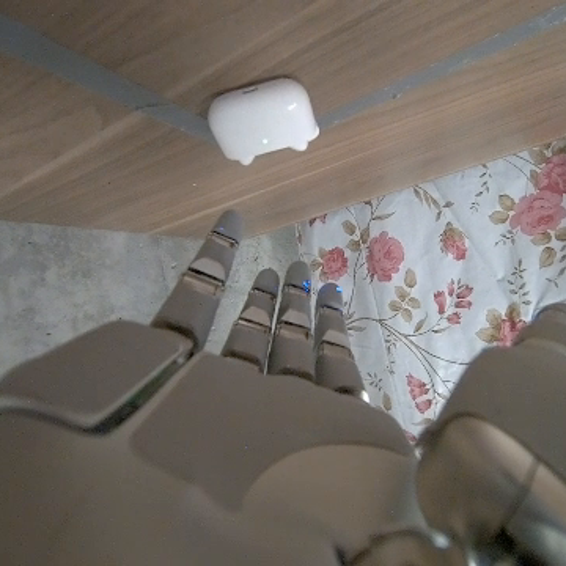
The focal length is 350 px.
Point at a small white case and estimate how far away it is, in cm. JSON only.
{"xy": [263, 123], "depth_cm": 19.3}
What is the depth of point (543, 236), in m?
0.445
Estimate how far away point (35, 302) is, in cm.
32.1
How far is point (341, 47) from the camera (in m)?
0.178
